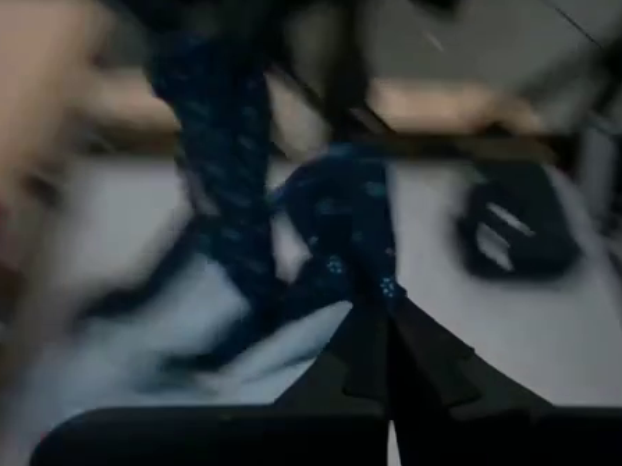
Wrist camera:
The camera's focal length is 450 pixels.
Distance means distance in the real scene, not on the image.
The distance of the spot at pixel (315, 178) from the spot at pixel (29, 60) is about 780 mm.
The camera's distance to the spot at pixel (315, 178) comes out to 139 mm.
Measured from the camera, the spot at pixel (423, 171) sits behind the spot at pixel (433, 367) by 610 mm.
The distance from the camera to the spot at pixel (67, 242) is 605 mm.
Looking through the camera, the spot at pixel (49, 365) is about 516 mm away.
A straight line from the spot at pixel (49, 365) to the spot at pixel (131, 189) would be 250 mm long.
